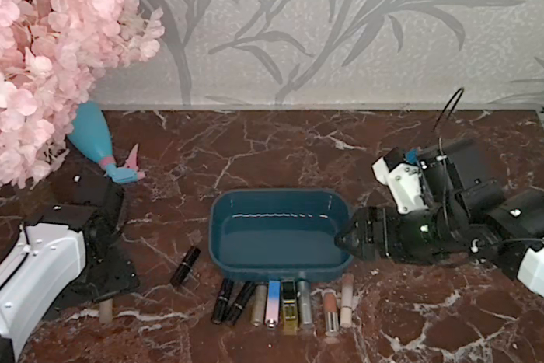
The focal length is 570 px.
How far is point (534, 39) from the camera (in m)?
1.15
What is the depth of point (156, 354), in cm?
89.6
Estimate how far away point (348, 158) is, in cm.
115.3
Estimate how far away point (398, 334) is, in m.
0.92
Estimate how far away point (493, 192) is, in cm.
61.3
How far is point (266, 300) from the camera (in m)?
0.93
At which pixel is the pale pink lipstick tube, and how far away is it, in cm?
(347, 281), 96.6 cm
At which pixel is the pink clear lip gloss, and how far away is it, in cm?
(329, 298), 94.4 cm
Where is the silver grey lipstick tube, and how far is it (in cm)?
(304, 292), 94.5 cm
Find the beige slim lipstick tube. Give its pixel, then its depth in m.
(259, 291), 0.949 m
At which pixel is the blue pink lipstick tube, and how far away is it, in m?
(273, 291), 0.943 m
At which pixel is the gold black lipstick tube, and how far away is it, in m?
(291, 286), 0.946 m
